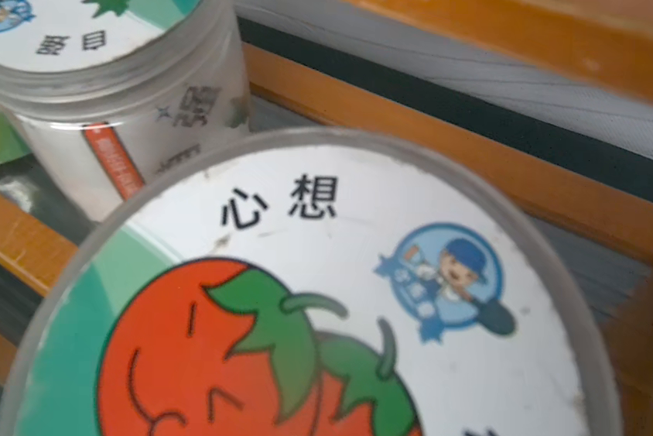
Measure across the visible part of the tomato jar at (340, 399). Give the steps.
Actual size ≈ 7.5 cm
Endpoints: (2, 399), (617, 399)
Size in the image = 617 - 2 = 615 px
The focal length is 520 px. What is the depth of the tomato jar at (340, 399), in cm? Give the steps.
Depth = focal length * actual size / size in the image = 520 * 7.5 / 615 = 6.3 cm
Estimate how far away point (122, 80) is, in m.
0.147
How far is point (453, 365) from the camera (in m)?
0.064
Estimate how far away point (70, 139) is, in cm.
15.8
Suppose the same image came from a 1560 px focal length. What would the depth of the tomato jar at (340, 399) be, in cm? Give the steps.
Depth = focal length * actual size / size in the image = 1560 * 7.5 / 615 = 19.0 cm
